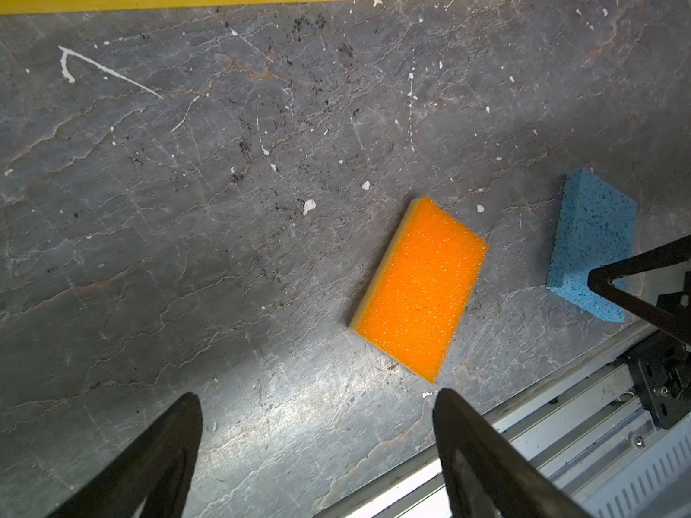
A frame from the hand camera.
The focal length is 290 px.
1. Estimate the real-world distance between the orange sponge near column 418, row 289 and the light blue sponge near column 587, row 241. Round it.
Roughly 19 centimetres.
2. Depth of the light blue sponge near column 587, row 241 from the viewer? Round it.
Roughly 29 centimetres.
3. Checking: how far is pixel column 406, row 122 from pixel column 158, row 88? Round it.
Roughly 20 centimetres.
